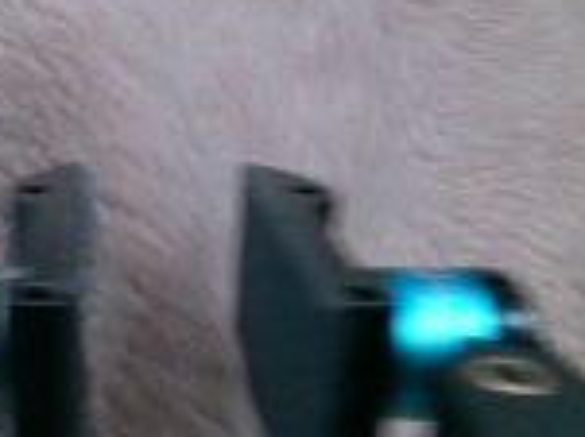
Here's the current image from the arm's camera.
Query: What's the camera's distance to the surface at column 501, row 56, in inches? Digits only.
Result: 7.9
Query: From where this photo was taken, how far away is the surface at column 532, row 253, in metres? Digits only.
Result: 0.177
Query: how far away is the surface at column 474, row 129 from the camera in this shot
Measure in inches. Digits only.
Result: 7.4
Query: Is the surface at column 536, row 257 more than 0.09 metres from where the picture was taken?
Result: Yes
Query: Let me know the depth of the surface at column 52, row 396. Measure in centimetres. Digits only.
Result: 7.5
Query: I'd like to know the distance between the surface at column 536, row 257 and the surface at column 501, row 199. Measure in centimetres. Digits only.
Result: 1.3
